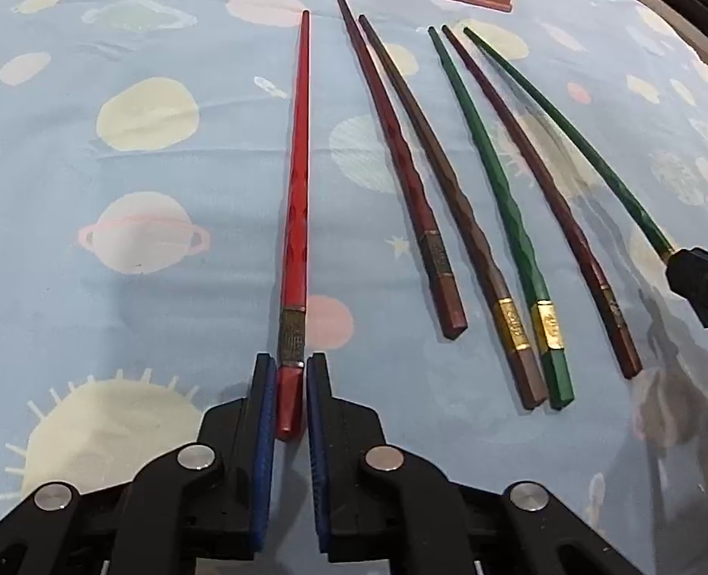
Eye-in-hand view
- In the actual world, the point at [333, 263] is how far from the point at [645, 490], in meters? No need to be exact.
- 0.15 m
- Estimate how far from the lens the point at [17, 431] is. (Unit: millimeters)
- 102 mm
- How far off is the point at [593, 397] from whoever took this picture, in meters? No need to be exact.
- 0.16 m
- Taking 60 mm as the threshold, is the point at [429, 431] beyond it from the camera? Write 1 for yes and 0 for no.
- 1
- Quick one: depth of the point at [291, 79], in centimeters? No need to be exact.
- 21 cm
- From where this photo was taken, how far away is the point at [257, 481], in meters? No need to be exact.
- 0.07 m
